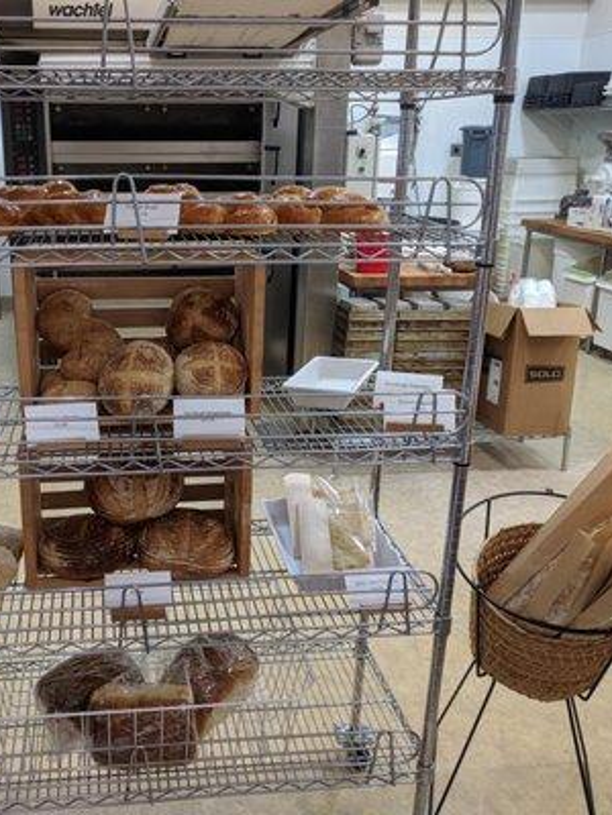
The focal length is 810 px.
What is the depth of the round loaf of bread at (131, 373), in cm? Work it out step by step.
Endpoints: (136, 339), (136, 416)
True size ≈ 12.9 cm
Apparent size = 416 - 339 = 77 px
Depth = focal length * true size / apparent size = 810 * 12.9 / 77 = 135.7 cm
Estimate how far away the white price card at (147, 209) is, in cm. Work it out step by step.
Endpoints: (106, 210), (180, 212)
True size ≈ 10.9 cm
Apparent size = sqrt((180 - 106)^2 + (212 - 210)^2) = 74 px
Depth = focal length * true size / apparent size = 810 * 10.9 / 74 = 119.3 cm
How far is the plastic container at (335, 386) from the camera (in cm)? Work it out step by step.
Endpoints: (282, 387), (378, 363)
True size ≈ 18.3 cm
Apparent size = sqrt((378 - 282)^2 + (387 - 363)^2) = 99 px
Depth = focal length * true size / apparent size = 810 * 18.3 / 99 = 149.7 cm
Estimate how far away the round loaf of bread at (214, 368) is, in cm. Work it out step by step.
Endpoints: (173, 371), (246, 371)
True size ≈ 12.4 cm
Apparent size = 246 - 173 = 73 px
Depth = focal length * true size / apparent size = 810 * 12.4 / 73 = 137.6 cm
